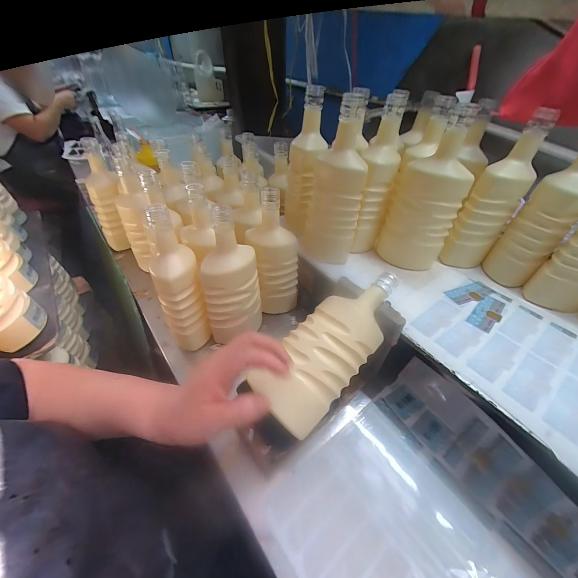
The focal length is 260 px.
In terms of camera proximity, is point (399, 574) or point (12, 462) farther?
point (399, 574)

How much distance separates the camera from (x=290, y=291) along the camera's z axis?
20.32 inches

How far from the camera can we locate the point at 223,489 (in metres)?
0.318

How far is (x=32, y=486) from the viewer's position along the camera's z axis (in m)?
0.191

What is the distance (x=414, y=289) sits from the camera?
44.8 cm

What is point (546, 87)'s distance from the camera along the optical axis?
34.8 cm

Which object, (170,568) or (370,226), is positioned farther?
(370,226)

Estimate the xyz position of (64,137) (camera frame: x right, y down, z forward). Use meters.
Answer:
(-1.030, -0.696, 1.178)

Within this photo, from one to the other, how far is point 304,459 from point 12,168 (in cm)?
159.2

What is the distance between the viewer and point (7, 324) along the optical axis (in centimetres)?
41.3

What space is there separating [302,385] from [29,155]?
1487 millimetres

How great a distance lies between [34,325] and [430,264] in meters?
0.722

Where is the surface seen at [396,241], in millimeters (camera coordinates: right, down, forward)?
(196, -87, 470)

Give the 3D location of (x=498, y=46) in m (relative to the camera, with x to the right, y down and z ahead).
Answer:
(0.497, -0.573, 0.609)

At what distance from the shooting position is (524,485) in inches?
12.78

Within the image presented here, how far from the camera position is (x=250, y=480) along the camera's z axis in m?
0.330

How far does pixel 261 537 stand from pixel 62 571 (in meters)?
0.208

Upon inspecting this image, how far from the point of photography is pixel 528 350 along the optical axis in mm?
356

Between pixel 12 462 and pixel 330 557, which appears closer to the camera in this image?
pixel 12 462

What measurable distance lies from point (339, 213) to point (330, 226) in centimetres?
2.7

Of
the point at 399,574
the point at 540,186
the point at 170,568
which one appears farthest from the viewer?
the point at 540,186

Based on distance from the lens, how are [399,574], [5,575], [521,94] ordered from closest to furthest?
[5,575], [399,574], [521,94]

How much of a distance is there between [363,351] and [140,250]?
507 mm
